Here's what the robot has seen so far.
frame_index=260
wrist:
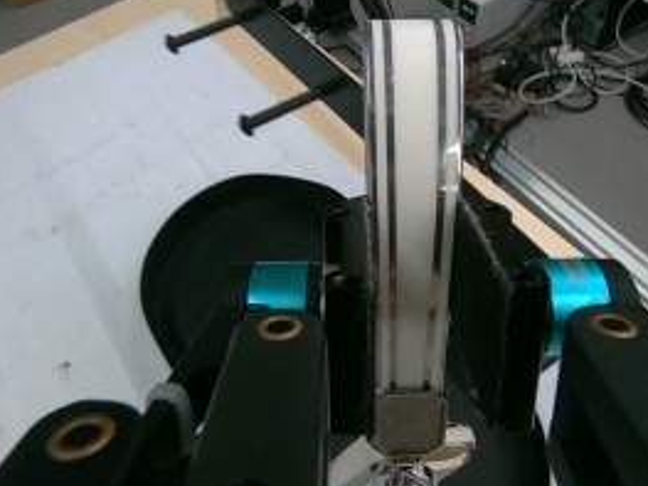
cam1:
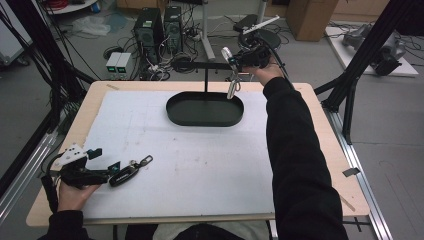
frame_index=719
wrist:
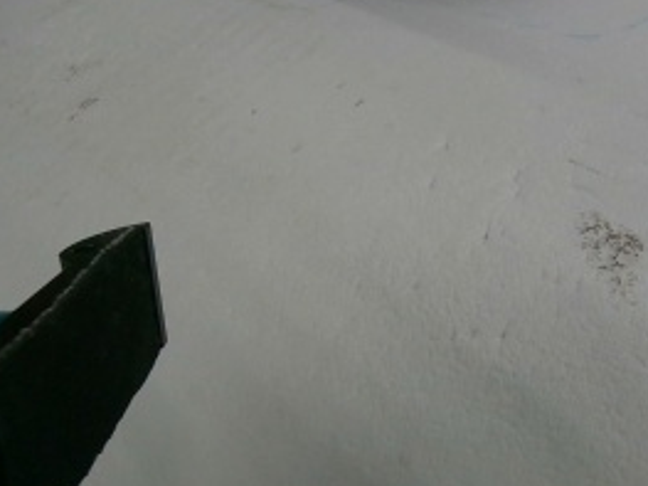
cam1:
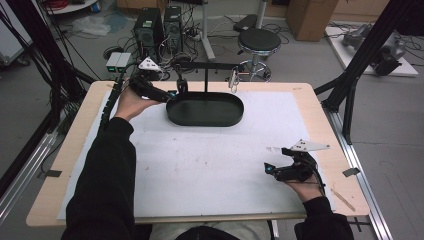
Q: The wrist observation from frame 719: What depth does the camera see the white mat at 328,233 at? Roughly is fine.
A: 18 centimetres.
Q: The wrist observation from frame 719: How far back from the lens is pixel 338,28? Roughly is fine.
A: 25 centimetres.
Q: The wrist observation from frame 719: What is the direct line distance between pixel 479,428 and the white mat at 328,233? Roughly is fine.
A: 8 centimetres.
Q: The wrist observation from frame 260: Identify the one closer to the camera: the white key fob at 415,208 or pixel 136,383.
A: The white key fob at 415,208.
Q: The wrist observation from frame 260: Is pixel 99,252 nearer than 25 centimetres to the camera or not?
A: No.
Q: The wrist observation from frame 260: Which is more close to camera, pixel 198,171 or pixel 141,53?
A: Pixel 198,171.
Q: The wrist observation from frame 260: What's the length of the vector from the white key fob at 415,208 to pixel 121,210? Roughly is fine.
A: 38 centimetres.
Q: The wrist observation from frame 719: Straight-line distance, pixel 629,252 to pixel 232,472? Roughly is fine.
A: 13 centimetres.
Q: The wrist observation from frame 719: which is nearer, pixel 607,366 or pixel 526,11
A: Pixel 607,366.
